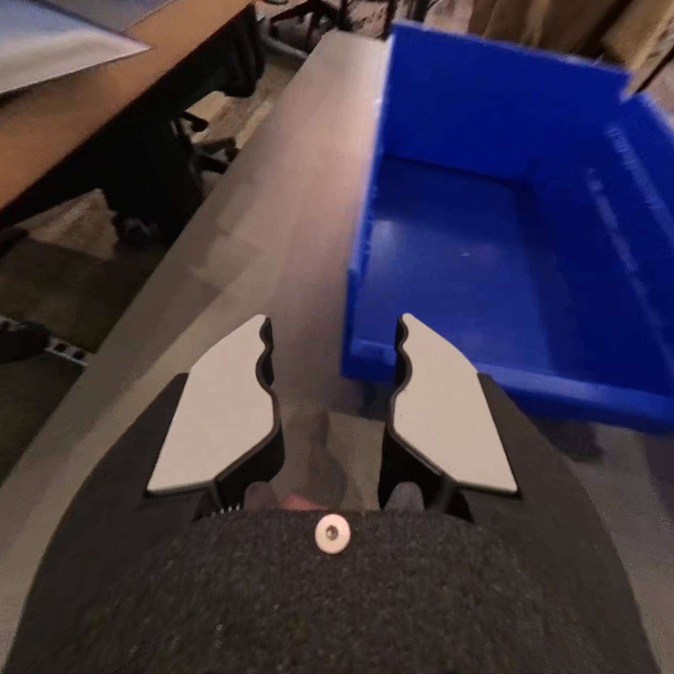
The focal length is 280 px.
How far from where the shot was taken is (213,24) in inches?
10.30

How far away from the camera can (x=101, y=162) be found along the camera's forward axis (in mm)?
218

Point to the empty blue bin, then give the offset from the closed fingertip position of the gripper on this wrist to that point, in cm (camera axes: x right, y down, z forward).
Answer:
[510,233], offset (17.7, -9.5, 14.2)

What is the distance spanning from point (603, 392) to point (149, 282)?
307mm

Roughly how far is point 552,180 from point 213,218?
1.120 ft

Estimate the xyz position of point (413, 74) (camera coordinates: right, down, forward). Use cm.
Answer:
(6.9, -23.8, 25.7)

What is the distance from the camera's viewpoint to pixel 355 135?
338mm

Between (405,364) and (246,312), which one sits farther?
(246,312)

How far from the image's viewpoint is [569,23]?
104.6 cm

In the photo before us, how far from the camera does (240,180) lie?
28.0 centimetres

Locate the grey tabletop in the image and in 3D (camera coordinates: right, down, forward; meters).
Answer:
[277,204], at (-0.057, -0.127, 0.271)

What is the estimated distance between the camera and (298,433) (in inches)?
7.09

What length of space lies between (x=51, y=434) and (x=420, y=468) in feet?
0.698

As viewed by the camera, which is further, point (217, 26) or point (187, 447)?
point (217, 26)

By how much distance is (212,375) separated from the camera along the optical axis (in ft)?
0.292

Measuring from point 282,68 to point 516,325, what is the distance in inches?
96.39

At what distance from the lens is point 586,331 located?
229 millimetres

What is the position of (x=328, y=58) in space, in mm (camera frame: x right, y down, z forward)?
(-13, -416, 422)

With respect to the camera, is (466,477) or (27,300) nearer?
(466,477)
